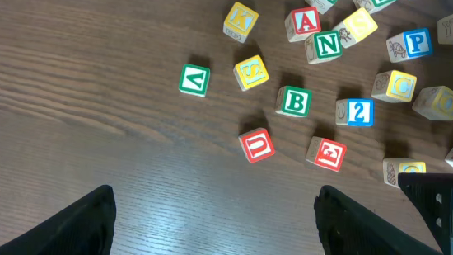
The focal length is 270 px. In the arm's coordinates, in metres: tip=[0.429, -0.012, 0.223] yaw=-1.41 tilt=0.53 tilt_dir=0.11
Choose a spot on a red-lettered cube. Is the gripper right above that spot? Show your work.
Red-lettered cube: at (254, 139)
Where the gripper would land: (207, 148)
Gap right in the picture ≈ 0.052 m
Gap up in the picture ≈ 0.012 m
Picture right, in the arm's axes = (cos(yaw), sin(yaw)) = (cos(-1.41), sin(-1.41)) = (0.160, -0.987)
Picture up, in the arm's axes = (-sin(yaw), cos(yaw)) = (0.987, 0.160)
Move = gap right × picture right + gap up × picture up = 0.052 × (0.160, -0.987) + 0.012 × (0.987, 0.160) = (0.020, -0.049) m
New position = tip + move = (0.429, -0.012) + (0.020, -0.049) = (0.449, -0.061) m
Length of the move = √(0.020² + (-0.049)²) = 0.053 m
Lined up (within 0.02 m)? 0.053 ≥ 0.02, so no
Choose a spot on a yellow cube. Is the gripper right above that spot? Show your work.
Yellow cube: at (250, 73)
Where the gripper would land: (207, 148)
Gap right in the picture ≈ 0.047 m
Gap up in the picture ≈ 0.086 m
Picture right, in the arm's axes = (cos(yaw), sin(yaw)) = (cos(-1.41), sin(-1.41)) = (0.160, -0.987)
Picture up, in the arm's axes = (-sin(yaw), cos(yaw)) = (0.987, 0.160)
Move = gap right × picture right + gap up × picture up = 0.047 × (0.160, -0.987) + 0.086 × (0.987, 0.160) = (0.092, -0.033) m
New position = tip + move = (0.429, -0.012) + (0.092, -0.033) = (0.521, -0.045) m
Length of the move = √(0.092² + (-0.033)²) = 0.098 m
Lined up (within 0.02 m)? 0.098 ≥ 0.02, so no
